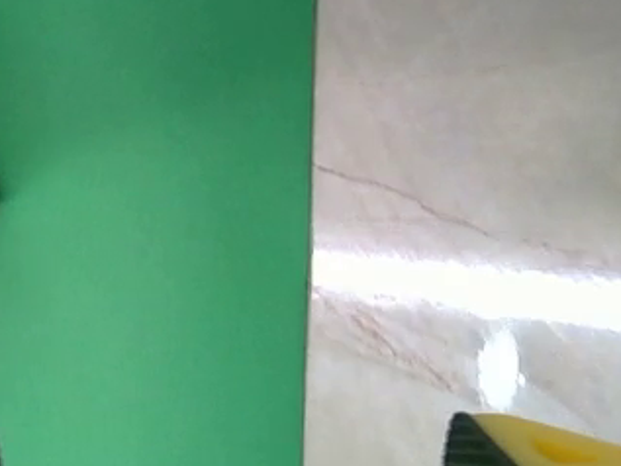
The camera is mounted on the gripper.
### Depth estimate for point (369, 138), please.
Approximately 141 millimeters.

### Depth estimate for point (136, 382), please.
Approximately 180 millimeters.

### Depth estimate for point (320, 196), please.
Approximately 151 millimeters.

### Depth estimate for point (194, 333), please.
Approximately 171 millimeters.

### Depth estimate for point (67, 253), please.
Approximately 174 millimeters.

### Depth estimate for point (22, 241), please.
Approximately 178 millimeters.

